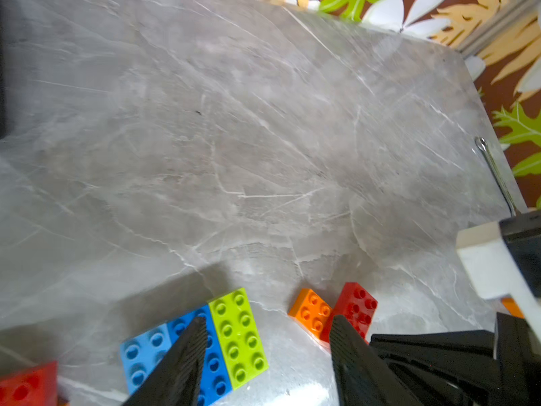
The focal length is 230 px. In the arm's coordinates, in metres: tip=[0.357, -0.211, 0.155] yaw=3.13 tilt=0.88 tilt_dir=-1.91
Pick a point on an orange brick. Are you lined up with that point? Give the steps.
Orange brick: at (309, 312)
Going straight down, the gripper lands at: (223, 309)
Error right in the image ≈ 0.090 m
Error up in the image ≈ -0.005 m
Image right, in the arm's axes = (cos(yaw), sin(yaw)) = (cos(3.13), sin(3.13)) = (-1.000, 0.012)
Image up, in the arm's axes = (-sin(yaw), cos(yaw)) = (-0.012, -1.000)
Move = error right × image right + error up × image up = 0.090 × (-1.000, 0.012) + (-0.005) × (-0.012, -1.000) = (-0.090, 0.006) m
Goal = tip + move = (0.357, -0.211) + (-0.090, 0.006) = (0.267, -0.205) m
Length of the move = √((-0.090)² + 0.006²) = 0.090 m
Lined up (within 0.02 m)? 0.090 ≥ 0.02, so no
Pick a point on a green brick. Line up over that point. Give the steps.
Green brick: at (243, 354)
Going straight down, the gripper lands at: (223, 309)
Error right in the image ≈ 0.019 m
Error up in the image ≈ -0.031 m
Image right, in the arm's axes = (cos(yaw), sin(yaw)) = (cos(3.13), sin(3.13)) = (-1.000, 0.012)
Image up, in the arm's axes = (-sin(yaw), cos(yaw)) = (-0.012, -1.000)
Move = error right × image right + error up × image up = 0.019 × (-1.000, 0.012) + (-0.031) × (-0.012, -1.000) = (-0.019, 0.031) m
Goal = tip + move = (0.357, -0.211) + (-0.019, 0.031) = (0.338, -0.180) m
Length of the move = √((-0.019)² + 0.031²) = 0.036 m
Lined up before the move (within 0.02 m)? 0.036 ≥ 0.02, so no
